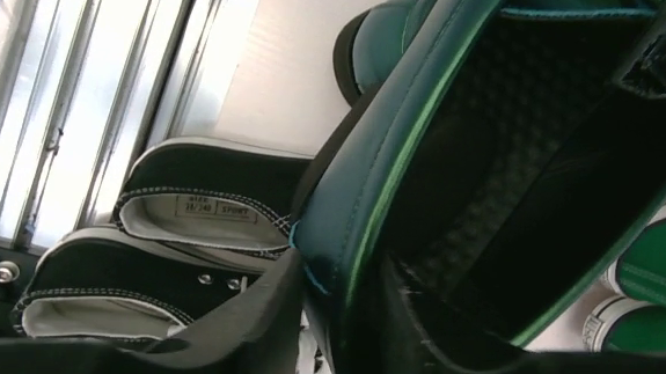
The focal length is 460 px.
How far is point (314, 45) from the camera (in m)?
0.293
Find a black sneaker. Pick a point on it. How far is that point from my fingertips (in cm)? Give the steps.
Where the fingertips would meet: at (339, 257), depth ≈ 14.9 cm
Black sneaker: at (213, 197), depth ≈ 23.5 cm
Ahead = object depth − fingertip depth = 23.5 − 14.9 = 8.6 cm
Right of the fingertips ≈ -6.7 cm
Down from the fingertips ≈ -1.9 cm
Total distance = √(ahead² + right² + down²) = √(8.6² + (-6.7)² + (-1.9)²) = 11.1 cm
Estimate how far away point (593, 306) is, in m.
0.383
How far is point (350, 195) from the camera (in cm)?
12.9
